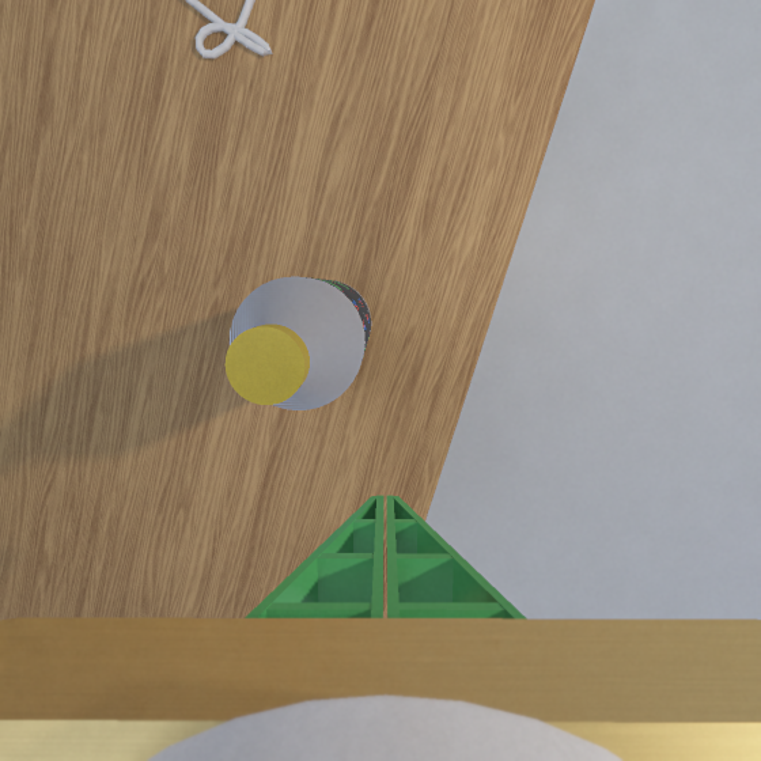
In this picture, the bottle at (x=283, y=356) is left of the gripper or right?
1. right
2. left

2. left

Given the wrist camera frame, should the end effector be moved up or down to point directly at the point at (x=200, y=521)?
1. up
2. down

2. down

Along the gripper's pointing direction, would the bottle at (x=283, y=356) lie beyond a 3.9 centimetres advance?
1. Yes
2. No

2. No

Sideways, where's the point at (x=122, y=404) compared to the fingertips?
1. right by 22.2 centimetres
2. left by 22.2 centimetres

2. left by 22.2 centimetres

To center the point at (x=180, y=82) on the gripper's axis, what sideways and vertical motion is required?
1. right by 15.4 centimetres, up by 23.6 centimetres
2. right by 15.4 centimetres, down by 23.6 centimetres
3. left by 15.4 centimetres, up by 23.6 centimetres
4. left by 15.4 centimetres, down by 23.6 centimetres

3. left by 15.4 centimetres, up by 23.6 centimetres

